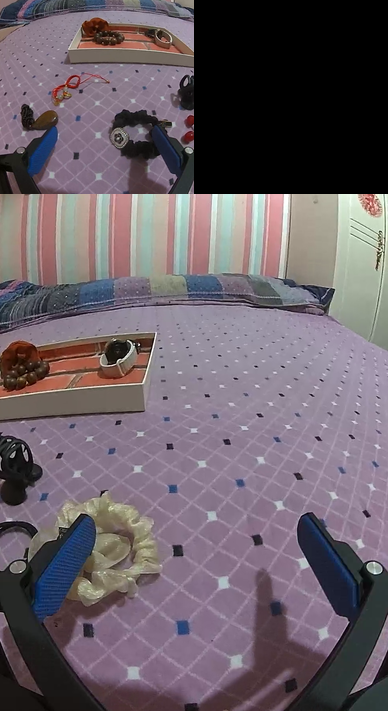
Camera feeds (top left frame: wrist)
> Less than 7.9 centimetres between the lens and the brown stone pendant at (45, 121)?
No
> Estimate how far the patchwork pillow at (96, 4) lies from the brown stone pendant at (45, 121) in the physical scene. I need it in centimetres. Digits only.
106.0
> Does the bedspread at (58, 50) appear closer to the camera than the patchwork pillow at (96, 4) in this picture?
Yes
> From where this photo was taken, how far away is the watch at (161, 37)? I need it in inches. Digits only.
14.4
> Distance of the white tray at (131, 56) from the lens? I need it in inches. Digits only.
9.6
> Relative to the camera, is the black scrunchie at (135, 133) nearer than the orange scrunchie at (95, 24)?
Yes
